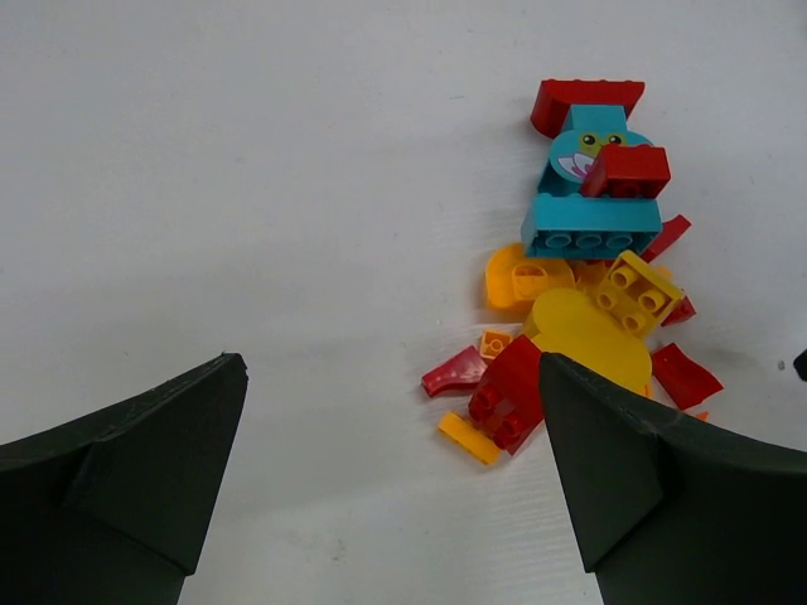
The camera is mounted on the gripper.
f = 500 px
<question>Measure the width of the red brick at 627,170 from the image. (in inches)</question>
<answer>The estimated width of the red brick at 627,170 is 1.0 inches.</answer>
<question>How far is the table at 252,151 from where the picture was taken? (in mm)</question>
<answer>The distance from the camera to the table at 252,151 is 322 millimetres.</answer>
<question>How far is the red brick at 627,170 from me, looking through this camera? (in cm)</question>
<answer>Looking through the camera, the red brick at 627,170 is about 23.9 centimetres away.</answer>
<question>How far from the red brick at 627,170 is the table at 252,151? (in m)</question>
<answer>Measured point to point, the table at 252,151 and the red brick at 627,170 are 0.227 metres apart.</answer>
